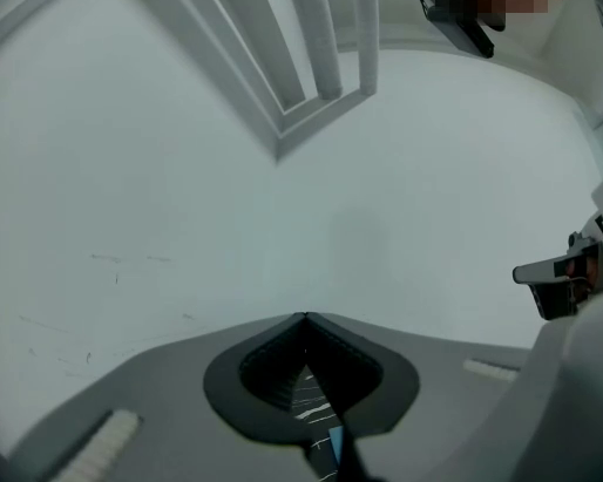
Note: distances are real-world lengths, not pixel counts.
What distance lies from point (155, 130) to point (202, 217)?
238 mm

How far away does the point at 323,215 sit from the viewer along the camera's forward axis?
735 millimetres

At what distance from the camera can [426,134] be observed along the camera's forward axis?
63.4 cm

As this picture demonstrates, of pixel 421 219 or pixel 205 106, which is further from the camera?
pixel 421 219

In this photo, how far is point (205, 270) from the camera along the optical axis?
17.89 inches

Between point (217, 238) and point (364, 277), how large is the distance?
53.3 cm

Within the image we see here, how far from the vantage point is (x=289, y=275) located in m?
0.74

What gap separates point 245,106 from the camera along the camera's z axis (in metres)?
0.56

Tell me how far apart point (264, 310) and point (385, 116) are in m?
1.09

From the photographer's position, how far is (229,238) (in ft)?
1.80

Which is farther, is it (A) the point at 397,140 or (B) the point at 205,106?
(A) the point at 397,140

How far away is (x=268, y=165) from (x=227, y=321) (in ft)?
2.17

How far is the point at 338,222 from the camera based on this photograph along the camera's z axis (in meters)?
0.71

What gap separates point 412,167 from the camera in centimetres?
64.3

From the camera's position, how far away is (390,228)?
647mm

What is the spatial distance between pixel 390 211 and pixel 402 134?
1.308 ft

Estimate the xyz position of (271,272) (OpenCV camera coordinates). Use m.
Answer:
(-0.131, 0.139, 0.767)

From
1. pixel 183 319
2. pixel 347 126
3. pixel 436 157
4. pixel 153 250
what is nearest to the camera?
pixel 153 250

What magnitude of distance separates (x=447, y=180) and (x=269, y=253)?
0.84m

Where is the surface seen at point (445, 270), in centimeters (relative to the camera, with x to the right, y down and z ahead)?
(54.4, 12.0, 55.8)

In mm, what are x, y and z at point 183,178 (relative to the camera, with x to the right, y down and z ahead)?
(-284, -145, 367)

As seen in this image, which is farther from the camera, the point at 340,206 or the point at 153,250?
the point at 340,206

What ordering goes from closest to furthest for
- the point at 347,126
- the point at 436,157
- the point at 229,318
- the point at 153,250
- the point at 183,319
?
the point at 153,250 → the point at 183,319 → the point at 229,318 → the point at 436,157 → the point at 347,126
